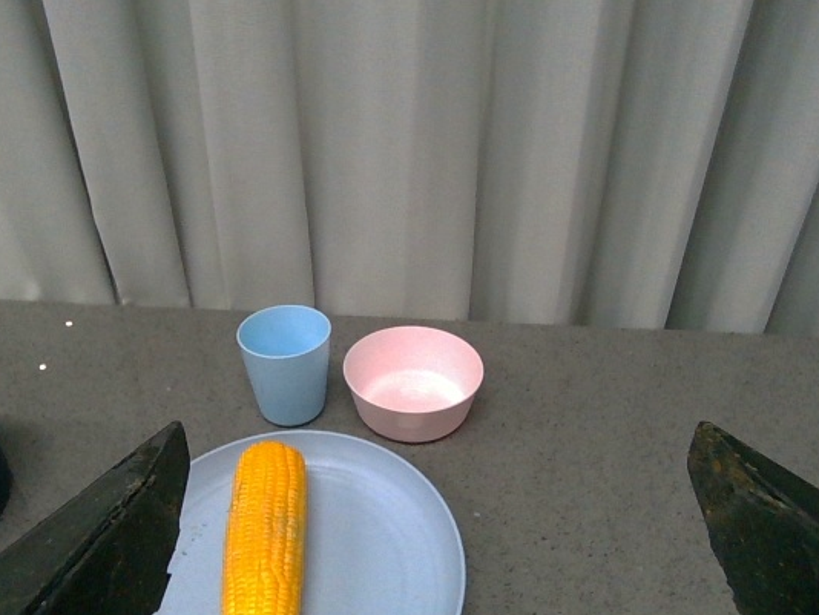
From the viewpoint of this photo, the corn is 38.8 cm away.
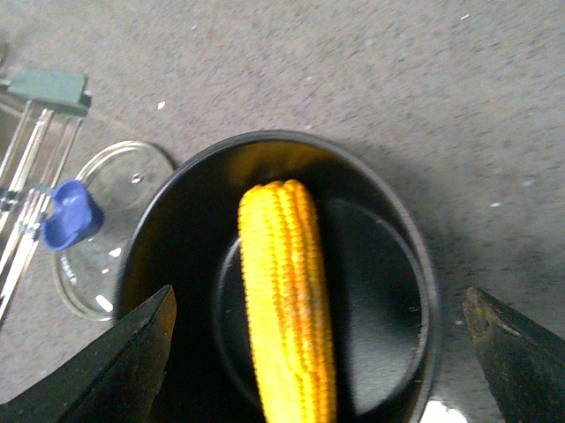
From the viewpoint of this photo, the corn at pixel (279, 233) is 20.0 cm away.
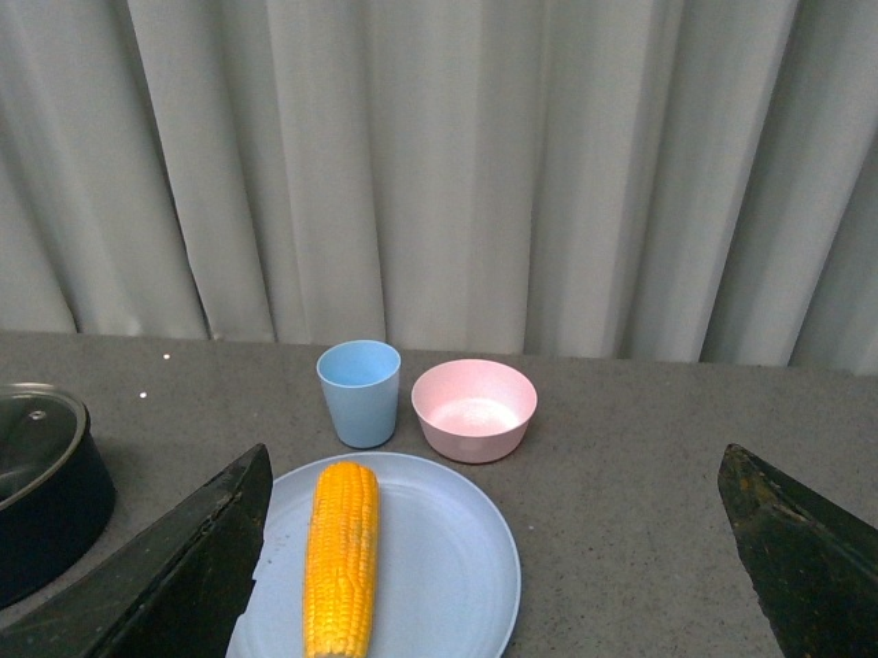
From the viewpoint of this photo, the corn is 38.1 cm away.
